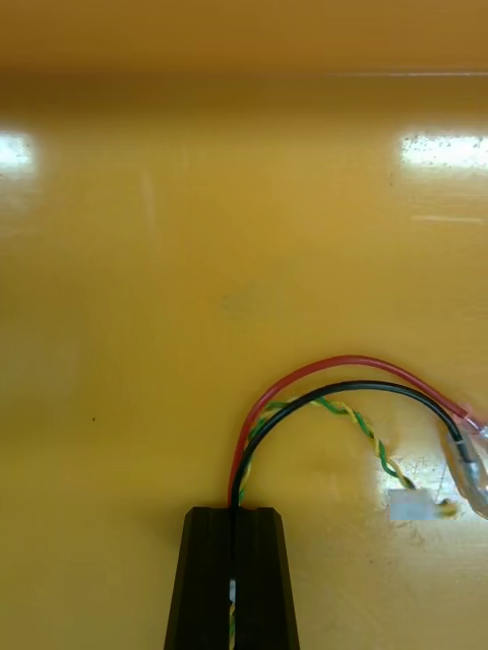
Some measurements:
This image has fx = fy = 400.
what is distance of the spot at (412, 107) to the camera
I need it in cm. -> 8.4 centimeters.
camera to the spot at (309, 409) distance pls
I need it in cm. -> 9.9 centimeters.
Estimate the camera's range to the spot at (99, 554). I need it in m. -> 0.109 meters.
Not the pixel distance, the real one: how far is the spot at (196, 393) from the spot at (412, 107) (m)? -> 0.080 meters.
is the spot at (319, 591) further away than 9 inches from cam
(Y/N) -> N.
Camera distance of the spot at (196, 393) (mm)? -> 98 millimeters.
